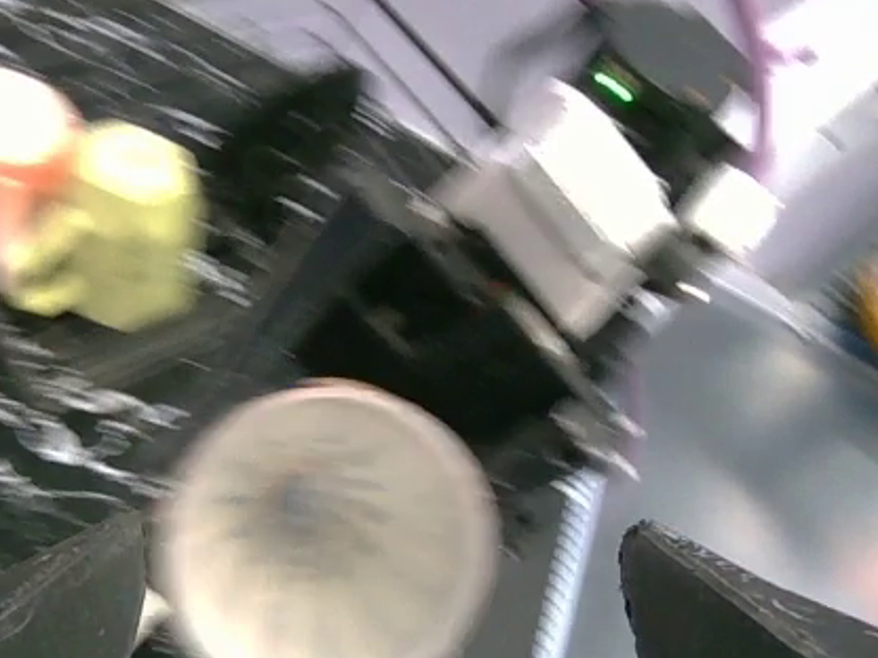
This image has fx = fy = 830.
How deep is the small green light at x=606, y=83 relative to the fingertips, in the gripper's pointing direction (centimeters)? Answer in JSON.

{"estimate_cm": 17.6}

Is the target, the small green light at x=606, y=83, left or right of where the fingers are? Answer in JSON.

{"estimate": "right"}

